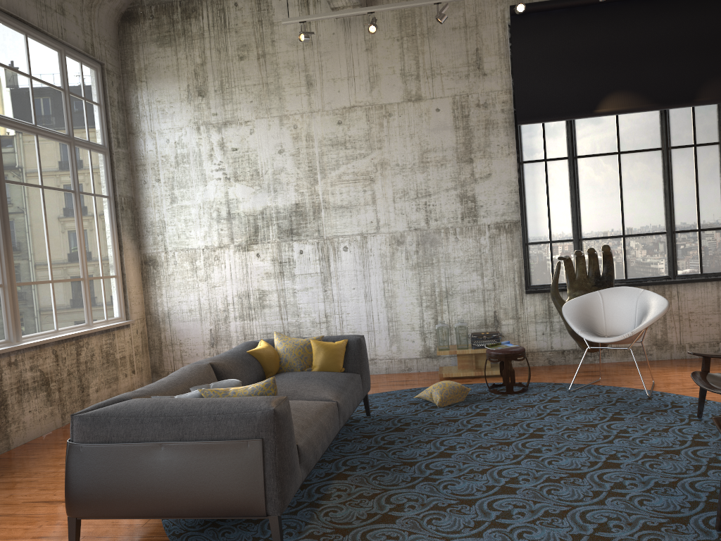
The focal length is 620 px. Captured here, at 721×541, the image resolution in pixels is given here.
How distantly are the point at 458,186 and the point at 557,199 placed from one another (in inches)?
49.5

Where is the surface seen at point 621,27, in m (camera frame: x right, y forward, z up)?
(3.16, 7.55, 3.19)

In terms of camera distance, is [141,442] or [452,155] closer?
[141,442]

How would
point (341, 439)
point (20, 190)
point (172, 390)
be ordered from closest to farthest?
point (172, 390) < point (341, 439) < point (20, 190)

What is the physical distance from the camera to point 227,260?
335 inches

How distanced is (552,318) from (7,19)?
275 inches

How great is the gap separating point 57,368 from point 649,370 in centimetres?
663

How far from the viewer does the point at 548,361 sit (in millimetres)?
7964

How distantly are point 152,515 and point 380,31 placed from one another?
6.63 metres

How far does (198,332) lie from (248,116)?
3.00 m

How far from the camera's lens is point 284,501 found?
3.31 metres

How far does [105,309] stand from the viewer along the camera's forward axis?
787cm

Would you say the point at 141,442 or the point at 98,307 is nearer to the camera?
the point at 141,442

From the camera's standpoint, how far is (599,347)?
6.35 meters

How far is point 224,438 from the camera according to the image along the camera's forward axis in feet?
10.9

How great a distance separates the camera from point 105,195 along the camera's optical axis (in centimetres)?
808

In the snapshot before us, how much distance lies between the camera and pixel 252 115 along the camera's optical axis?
8319 millimetres

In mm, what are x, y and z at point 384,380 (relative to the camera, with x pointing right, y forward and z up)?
(305, 7839, -1131)

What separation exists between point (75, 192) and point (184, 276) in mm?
1810

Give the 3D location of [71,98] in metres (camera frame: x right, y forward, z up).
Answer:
(-3.46, 7.48, 2.30)

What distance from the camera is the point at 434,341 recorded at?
321 inches

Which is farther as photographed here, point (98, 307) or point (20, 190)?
point (98, 307)

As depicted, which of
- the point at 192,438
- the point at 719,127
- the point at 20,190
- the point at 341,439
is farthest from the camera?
the point at 719,127
